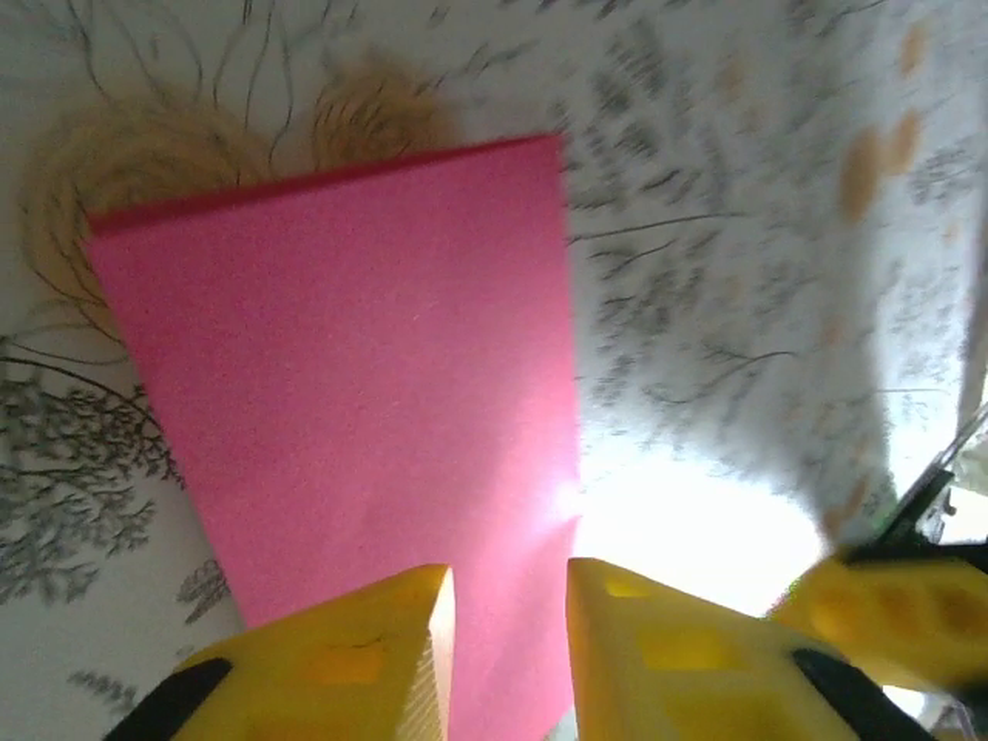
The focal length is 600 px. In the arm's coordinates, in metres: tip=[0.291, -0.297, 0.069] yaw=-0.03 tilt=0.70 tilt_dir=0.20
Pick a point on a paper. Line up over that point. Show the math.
Paper: at (351, 338)
Where the gripper would land: (365, 479)
Gap right in the image ≈ 0.000 m
Gap up in the image ≈ 0.032 m
Image right, in the arm's axes = (cos(yaw), sin(yaw)) = (cos(-0.03), sin(-0.03)) = (1.000, -0.030)
Image up, in the arm's axes = (-sin(yaw), cos(yaw)) = (0.030, 1.000)
Move = gap right × image right + gap up × image up = 0.000 × (1.000, -0.030) + 0.032 × (0.030, 1.000) = (0.001, 0.032) m
Target = tip + move = (0.291, -0.297) + (0.001, 0.032) = (0.292, -0.265) m
Distance to move = √(0.001² + 0.032²) = 0.032 m
Lined up already (within 0.02 m)? 0.032 ≥ 0.02, so no
